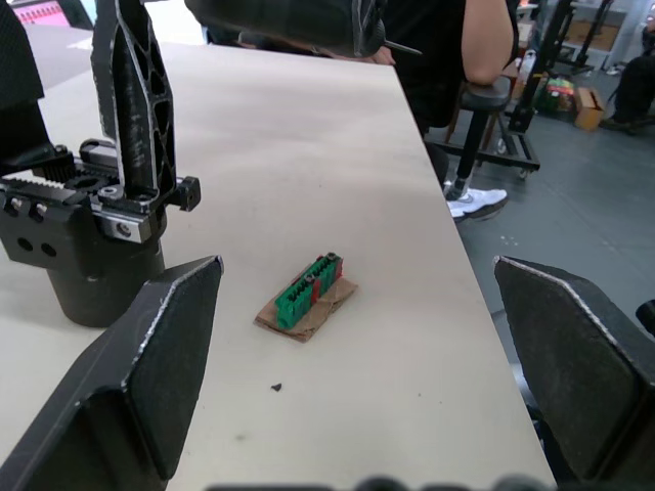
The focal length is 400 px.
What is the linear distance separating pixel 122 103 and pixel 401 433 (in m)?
0.148

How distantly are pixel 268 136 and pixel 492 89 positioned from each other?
2.159 feet

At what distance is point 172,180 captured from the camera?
0.157 meters

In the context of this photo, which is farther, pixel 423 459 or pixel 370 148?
pixel 370 148

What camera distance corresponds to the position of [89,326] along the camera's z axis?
0.583 feet

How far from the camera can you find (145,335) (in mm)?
64

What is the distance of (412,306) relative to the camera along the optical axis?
20.4 centimetres

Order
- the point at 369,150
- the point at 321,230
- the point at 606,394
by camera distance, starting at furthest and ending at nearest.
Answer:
the point at 369,150 > the point at 321,230 > the point at 606,394

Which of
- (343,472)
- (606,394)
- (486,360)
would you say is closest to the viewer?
(606,394)

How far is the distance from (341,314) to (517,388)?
0.082 m

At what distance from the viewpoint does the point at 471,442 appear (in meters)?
0.146

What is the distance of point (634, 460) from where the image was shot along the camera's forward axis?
6.1 cm

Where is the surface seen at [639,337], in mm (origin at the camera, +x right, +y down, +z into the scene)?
(50, 15, 64)

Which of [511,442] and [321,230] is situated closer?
[511,442]

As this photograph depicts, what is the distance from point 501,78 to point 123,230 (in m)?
0.955

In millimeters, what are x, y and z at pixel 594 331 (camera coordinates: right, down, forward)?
(44, 15, 66)

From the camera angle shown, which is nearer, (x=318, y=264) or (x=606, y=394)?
(x=606, y=394)

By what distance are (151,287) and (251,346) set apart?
4.24 inches

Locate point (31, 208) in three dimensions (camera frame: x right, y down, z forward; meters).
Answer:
(-0.099, -0.012, 0.136)

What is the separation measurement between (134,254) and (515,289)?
5.61 inches

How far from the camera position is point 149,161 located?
14.1 centimetres

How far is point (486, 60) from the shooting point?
835 millimetres

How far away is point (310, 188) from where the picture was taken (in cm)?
29.5
